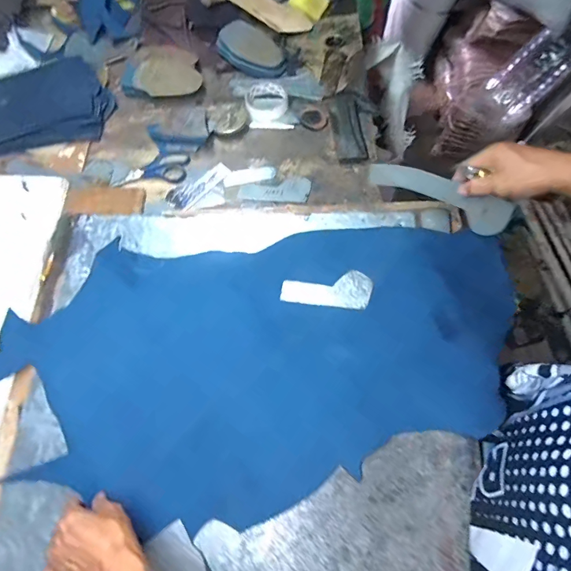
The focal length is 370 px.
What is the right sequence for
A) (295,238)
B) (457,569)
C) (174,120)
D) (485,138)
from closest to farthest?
1. (457,569)
2. (295,238)
3. (174,120)
4. (485,138)

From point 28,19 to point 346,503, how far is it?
1.192m

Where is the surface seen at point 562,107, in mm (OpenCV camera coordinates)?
(1185, -765, 1605)

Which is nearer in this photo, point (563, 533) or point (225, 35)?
point (563, 533)

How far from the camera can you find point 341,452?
528mm

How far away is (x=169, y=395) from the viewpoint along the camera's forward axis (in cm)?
54.0

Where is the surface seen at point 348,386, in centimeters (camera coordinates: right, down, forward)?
(9.2, 14.7, 54.9)

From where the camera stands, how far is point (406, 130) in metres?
1.047

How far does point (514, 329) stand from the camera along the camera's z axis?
4.949 ft

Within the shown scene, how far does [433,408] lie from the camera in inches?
20.28

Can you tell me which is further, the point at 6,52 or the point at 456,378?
the point at 6,52

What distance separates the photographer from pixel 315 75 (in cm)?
82.4

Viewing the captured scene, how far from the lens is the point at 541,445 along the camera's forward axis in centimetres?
35.6

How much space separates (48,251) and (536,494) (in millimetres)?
727

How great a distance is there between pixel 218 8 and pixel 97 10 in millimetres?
263

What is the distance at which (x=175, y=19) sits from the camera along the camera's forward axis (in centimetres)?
81.8

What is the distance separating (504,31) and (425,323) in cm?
167.7

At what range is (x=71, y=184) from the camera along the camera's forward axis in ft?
2.339

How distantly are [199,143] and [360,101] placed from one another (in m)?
0.337

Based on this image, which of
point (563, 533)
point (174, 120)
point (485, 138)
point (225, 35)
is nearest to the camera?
point (563, 533)

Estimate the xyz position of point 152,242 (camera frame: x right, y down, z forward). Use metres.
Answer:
(-0.226, -0.074, 0.636)

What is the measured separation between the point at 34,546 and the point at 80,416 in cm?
16.2

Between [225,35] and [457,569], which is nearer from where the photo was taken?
[457,569]
